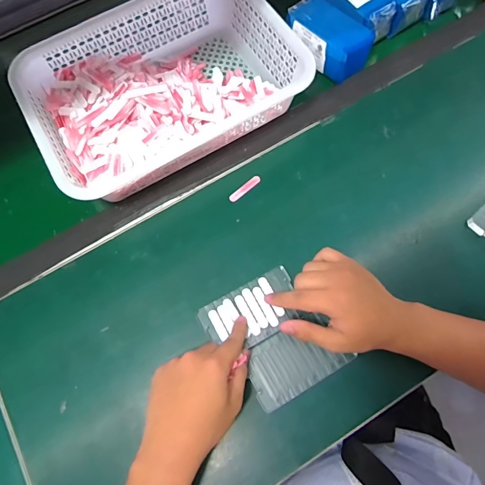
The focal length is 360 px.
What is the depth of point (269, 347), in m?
0.419
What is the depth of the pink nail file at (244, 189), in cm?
49.7
